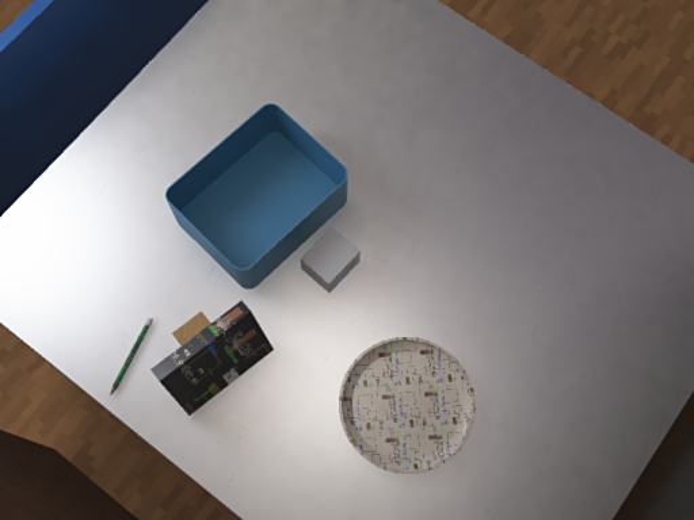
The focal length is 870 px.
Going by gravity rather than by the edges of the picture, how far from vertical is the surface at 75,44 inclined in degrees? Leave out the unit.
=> 0
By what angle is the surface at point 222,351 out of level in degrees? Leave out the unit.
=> 68
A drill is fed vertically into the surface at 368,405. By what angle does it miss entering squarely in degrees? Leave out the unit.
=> 0
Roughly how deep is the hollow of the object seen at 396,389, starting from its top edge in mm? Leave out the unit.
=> 10
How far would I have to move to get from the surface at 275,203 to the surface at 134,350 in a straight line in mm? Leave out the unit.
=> 279
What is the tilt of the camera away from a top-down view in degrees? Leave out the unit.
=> 19
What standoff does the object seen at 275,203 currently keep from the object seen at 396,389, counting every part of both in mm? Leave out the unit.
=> 169
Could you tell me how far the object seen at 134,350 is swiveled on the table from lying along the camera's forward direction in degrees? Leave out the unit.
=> 22
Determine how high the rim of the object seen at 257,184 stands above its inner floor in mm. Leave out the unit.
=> 82
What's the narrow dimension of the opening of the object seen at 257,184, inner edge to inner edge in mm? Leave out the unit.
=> 155
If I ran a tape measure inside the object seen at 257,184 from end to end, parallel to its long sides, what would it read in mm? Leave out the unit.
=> 197
